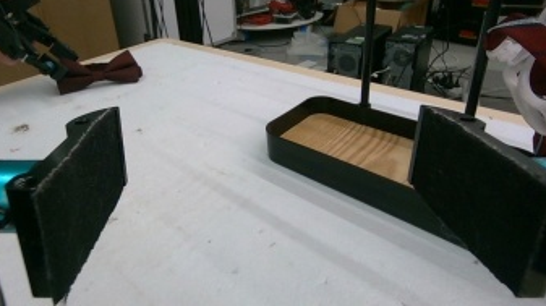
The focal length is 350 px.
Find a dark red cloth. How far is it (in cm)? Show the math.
Pixel: (122, 72)
Edges: (64, 77), (136, 64)
Size in the image = sqrt((136 - 64)^2 + (77 - 64)^2) = 73 px
Actual size ≈ 10.7 cm
Distance from the camera = focal length * actual size / size in the image = 350 * 10.7 / 73 = 51.3 cm
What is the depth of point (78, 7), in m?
1.889
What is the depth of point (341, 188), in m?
0.281
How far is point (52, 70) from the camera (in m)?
0.497
